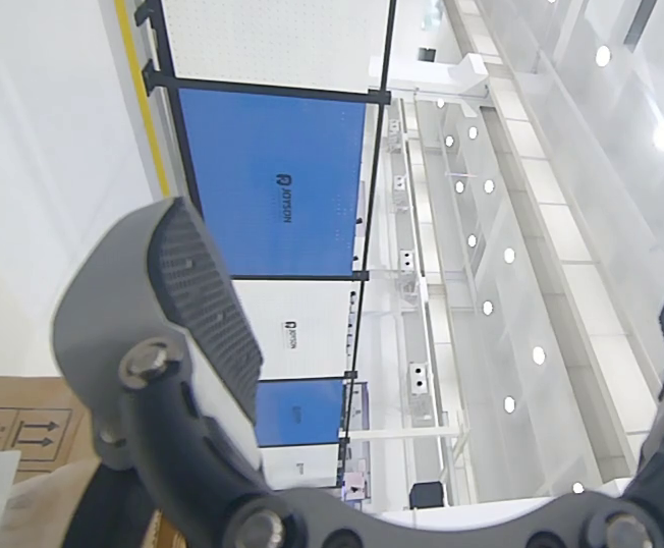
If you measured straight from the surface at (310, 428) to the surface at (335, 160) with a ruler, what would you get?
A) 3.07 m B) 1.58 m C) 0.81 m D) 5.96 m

A

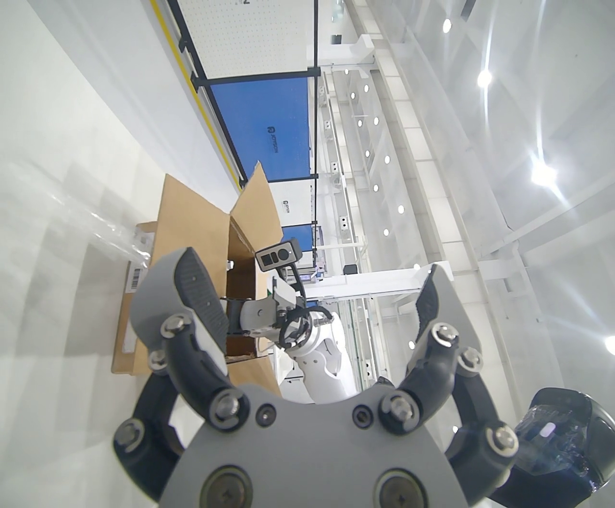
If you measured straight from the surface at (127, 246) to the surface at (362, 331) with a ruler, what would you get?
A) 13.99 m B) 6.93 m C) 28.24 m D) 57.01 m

B

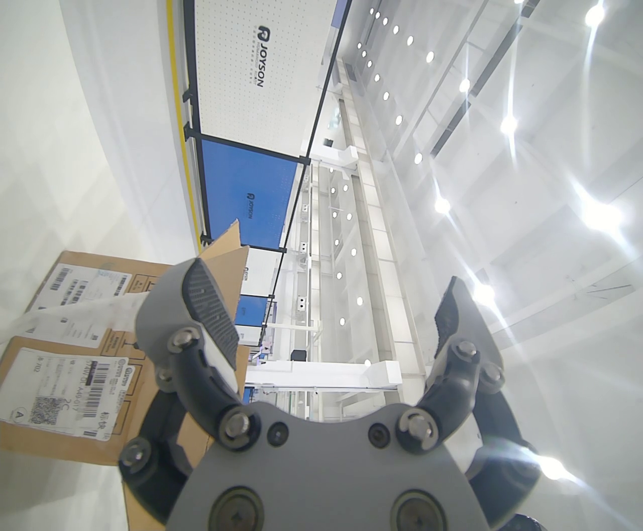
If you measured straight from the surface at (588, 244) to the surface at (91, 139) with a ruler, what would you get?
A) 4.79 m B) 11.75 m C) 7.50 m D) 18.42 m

A

